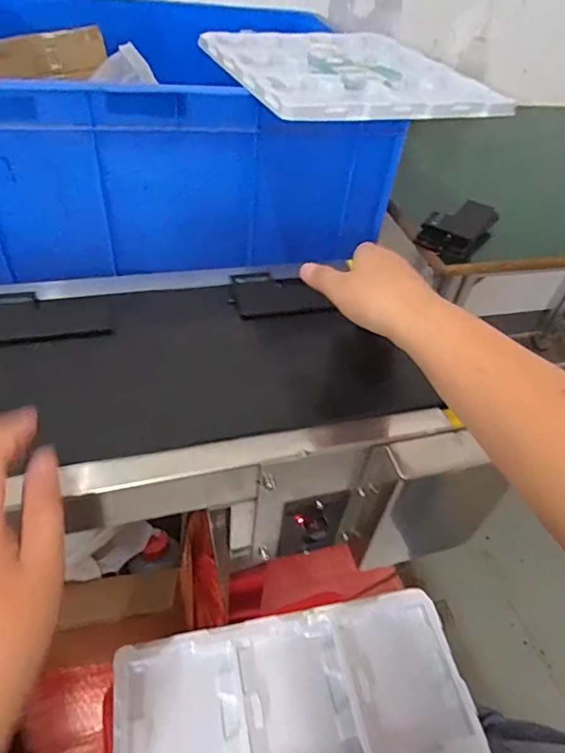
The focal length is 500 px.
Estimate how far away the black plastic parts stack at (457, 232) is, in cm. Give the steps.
Edges: (485, 204), (445, 264)
True size ≈ 9.7 cm
Size in pixels = sqrt((485 - 445)^2 + (264 - 204)^2) = 72 px
Distance from the camera = focal length * true size / size in pixels = 500 * 9.7 / 72 = 67.4 cm
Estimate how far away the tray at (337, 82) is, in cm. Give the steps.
Edges: (197, 42), (513, 113)
True size ≈ 40.2 cm
Size in pixels = sqrt((513 - 197)^2 + (113 - 42)^2) = 324 px
Distance from the camera = focal length * true size / size in pixels = 500 * 40.2 / 324 = 62.0 cm
